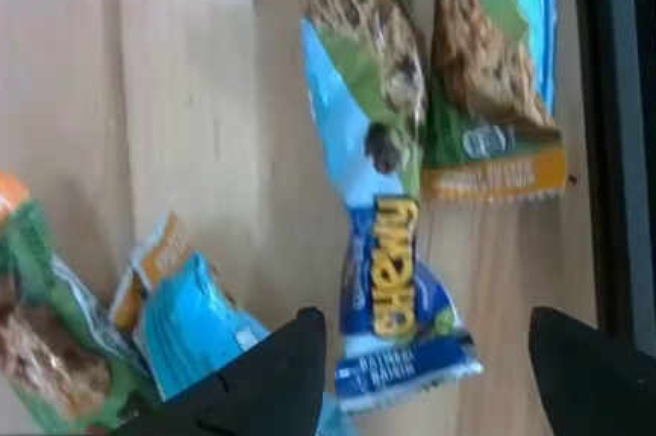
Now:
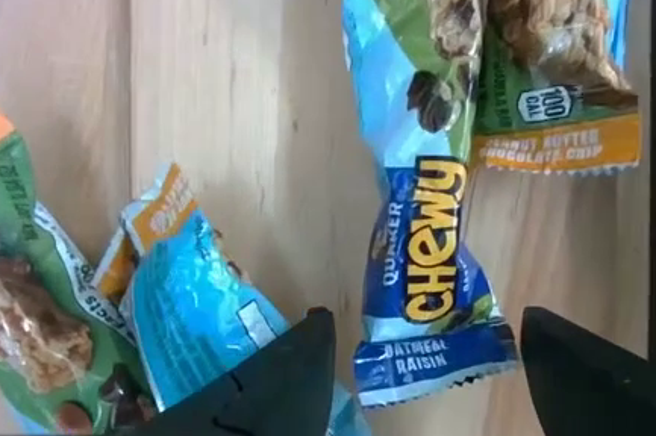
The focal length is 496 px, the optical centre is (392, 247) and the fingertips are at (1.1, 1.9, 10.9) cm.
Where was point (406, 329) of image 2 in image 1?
[376, 345]
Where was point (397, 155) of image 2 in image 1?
[358, 195]
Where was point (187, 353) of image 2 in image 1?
[191, 372]
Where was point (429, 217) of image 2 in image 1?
[387, 247]
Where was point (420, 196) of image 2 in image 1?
[379, 230]
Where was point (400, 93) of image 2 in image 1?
[358, 141]
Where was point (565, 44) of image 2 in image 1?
[496, 91]
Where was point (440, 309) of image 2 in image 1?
[404, 325]
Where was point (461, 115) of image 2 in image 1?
[410, 159]
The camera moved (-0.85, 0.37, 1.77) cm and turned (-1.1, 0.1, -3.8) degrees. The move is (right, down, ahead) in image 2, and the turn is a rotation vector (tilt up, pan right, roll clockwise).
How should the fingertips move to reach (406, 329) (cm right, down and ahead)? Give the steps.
In image 1: (376, 345)
Lens distortion: small
Corrected for the turn = (376, 345) rotated by (1.1, -0.1, 3.8) degrees = (369, 334)
Disparity in x = 369 − 406 = -37 px
Pixels from centre = 369 − 392 = -23 px
Depth = (focal length × move right − pixels from centre × move ahead) ÷ disparity = (496 × (-0.85) − (-23) × 1.77) ÷ (-37) = (-421.6 − (-40.71)) ÷ (-37) = -380.89 ÷ (-37) = 10.3 cm
Right of the camera = (x − centre x) × depth ÷ focal length = (406 − 392) × 10.3 ÷ 496 = 0.3 cm
Down from the camera = (y − centre y) × depth ÷ focal length = (329 − 247) × 10.3 ÷ 496 = 1.7 cm
Offset = (right, down, depth) − fingertips = (0.3, 1.7, 10.3) − (1.1, 1.9, 10.9) = (-0.8, -0.2, -0.6) cm
If I closed now, would that point be between the fingertips? yes
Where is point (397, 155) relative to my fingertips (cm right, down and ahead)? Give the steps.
In image 1: (358, 195)
Lens distortion: small
Corrected for the turn = (358, 195) rotated by (1.1, -0.1, 3.8) degrees = (361, 183)
Disparity in x = 361 − 397 = -36 px
Pixels from centre = 361 − 392 = -31 px
Depth = (focal length × move right − pixels from centre × move ahead) ÷ disparity = (496 × (-0.85) − (-31) × 1.77) ÷ (-36) = (-421.6 − (-54.87)) ÷ (-36) = -366.73 ÷ (-36) = 10.2 cm
Right of the camera = (x − centre x) × depth ÷ focal length = (397 − 392) × 10.2 ÷ 496 = 0.1 cm
Down from the camera = (y − centre y) × depth ÷ focal length = (155 − 247) × 10.2 ÷ 496 = -1.9 cm
Offset = (right, down, depth) − fingertips = (0.1, -1.9, 10.2) − (1.1, 1.9, 10.9) = (-1.0, -3.8, -0.7) cm
If I closed now, would that point be between the fingertips? no
